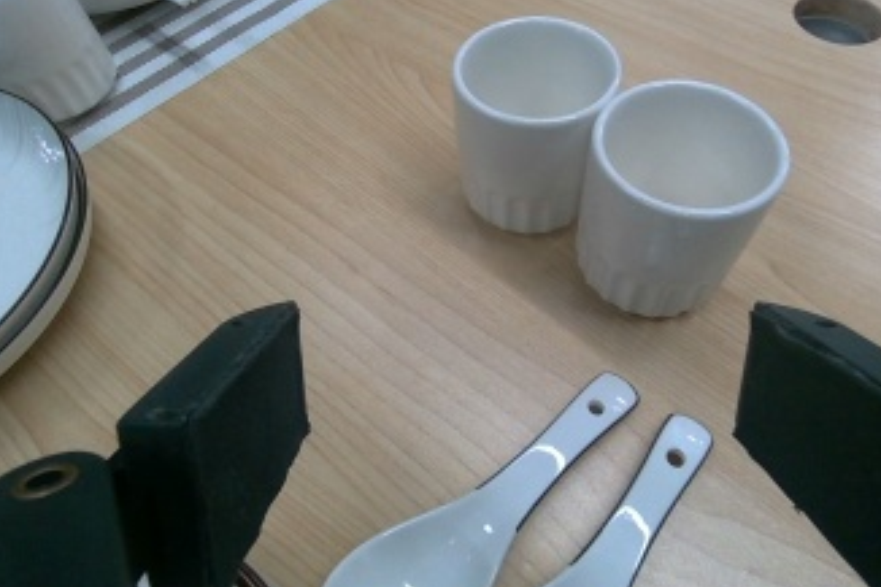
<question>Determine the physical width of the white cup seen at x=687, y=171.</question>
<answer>5.9 cm.</answer>
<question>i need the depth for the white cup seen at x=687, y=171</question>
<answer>22.6 cm.</answer>
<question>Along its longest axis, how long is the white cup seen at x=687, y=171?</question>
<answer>8.5 cm.</answer>
